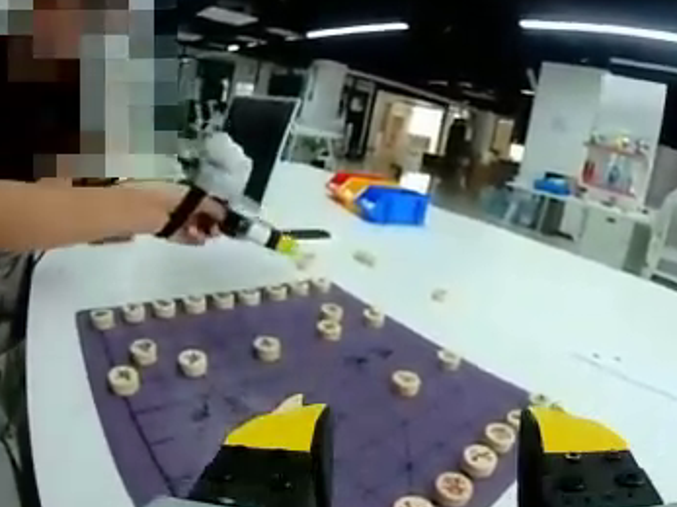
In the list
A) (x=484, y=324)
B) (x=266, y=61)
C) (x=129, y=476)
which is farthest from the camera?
(x=266, y=61)

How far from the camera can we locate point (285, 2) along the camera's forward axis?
4.61 metres

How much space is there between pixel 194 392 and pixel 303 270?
0.34 metres

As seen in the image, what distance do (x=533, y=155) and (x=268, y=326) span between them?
5318 millimetres

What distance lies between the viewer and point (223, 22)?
16.532 ft

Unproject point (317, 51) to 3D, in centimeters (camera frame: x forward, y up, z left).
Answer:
(526.4, 278.2, 39.6)

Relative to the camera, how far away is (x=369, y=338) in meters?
0.47

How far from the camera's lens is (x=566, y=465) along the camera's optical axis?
7.2 cm

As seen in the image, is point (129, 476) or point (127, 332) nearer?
point (129, 476)

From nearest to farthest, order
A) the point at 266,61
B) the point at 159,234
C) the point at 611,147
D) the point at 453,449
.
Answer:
the point at 453,449 < the point at 159,234 < the point at 611,147 < the point at 266,61

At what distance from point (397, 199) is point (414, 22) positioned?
4555mm

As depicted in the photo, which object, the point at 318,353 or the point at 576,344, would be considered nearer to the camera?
the point at 318,353

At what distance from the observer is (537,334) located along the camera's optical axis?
52.1cm

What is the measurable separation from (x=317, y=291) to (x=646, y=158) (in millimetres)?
3842

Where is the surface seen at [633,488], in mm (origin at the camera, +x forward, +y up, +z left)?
(57, -50, -55)

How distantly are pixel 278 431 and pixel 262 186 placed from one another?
763 millimetres

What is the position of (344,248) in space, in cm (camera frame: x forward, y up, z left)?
(77.9, 0.9, -1.1)

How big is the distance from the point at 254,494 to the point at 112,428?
0.859ft

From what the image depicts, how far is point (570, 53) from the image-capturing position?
422.0cm

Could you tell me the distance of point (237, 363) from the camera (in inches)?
15.03

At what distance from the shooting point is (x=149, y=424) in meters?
0.28

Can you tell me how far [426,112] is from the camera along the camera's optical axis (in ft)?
17.28
